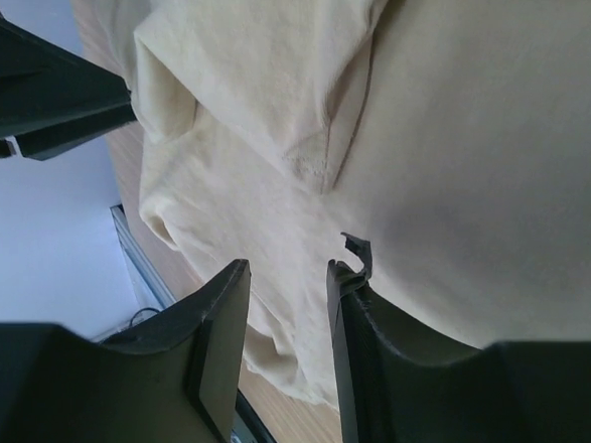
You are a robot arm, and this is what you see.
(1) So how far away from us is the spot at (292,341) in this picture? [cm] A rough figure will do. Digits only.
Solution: 23
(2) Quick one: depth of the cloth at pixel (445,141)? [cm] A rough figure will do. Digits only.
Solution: 11
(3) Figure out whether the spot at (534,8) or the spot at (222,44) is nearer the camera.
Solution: spot at (534,8)
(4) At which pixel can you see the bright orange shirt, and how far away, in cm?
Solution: No bright orange shirt in view
